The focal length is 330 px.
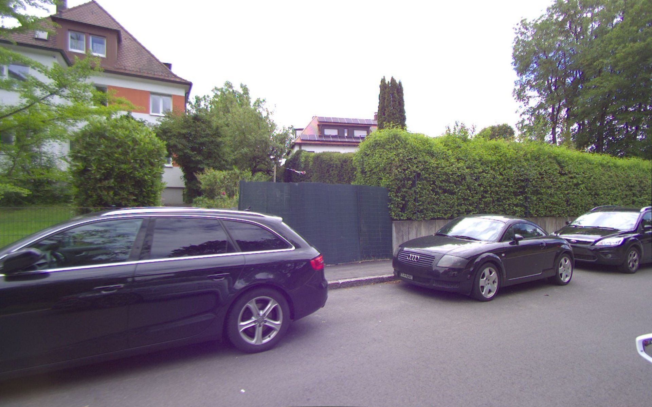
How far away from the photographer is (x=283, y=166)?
23344 mm

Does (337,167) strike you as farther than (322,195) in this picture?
Yes

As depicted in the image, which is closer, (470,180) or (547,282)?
(547,282)

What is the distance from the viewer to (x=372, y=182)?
9275 mm

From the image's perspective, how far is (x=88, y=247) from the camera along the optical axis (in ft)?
12.7

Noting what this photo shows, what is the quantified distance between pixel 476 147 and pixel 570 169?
16.5 feet

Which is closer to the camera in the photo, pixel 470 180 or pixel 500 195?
pixel 470 180

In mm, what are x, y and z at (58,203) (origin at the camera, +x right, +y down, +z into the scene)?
(-10141, -83, 12575)

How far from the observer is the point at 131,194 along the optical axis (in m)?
6.61

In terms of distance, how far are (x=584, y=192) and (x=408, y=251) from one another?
1168 cm

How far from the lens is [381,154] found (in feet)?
30.0

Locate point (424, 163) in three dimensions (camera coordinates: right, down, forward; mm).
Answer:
(2722, -1158, 9423)

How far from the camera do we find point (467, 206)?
10071 mm

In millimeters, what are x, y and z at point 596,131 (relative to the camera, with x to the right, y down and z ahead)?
(18430, -4955, 22990)

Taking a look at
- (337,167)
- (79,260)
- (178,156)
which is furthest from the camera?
(178,156)

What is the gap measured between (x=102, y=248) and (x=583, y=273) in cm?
912

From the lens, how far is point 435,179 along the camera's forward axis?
947cm

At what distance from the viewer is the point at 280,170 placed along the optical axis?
79.6 feet

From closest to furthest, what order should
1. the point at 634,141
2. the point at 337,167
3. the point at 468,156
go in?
1. the point at 468,156
2. the point at 337,167
3. the point at 634,141

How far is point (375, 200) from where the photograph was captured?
8.48 metres

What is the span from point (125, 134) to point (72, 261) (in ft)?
11.4

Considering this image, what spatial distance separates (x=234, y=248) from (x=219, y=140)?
13.3 metres

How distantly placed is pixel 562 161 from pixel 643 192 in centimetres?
605
